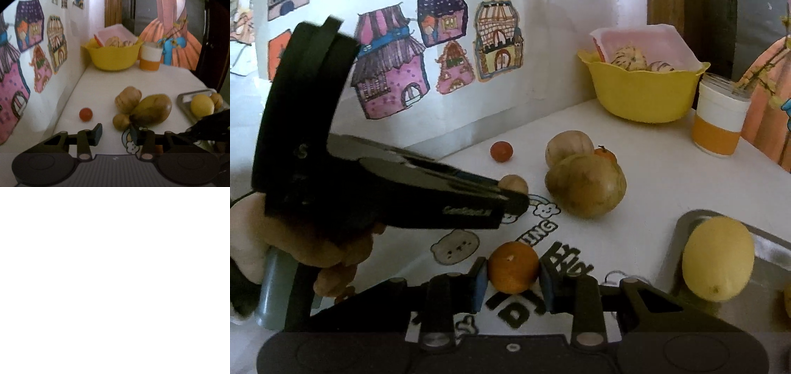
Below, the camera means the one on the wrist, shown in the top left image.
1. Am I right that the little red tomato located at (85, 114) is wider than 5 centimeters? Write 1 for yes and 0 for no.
0
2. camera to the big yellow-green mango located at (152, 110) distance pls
The depth is 15.1 centimeters.
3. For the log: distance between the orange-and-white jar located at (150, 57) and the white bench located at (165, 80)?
Close to 9.4 centimeters.
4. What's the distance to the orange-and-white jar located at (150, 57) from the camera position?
33.5 centimeters from the camera.
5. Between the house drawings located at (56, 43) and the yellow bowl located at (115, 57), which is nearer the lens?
The house drawings, I think.
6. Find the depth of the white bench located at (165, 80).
Somewhere near 32.2 centimeters.
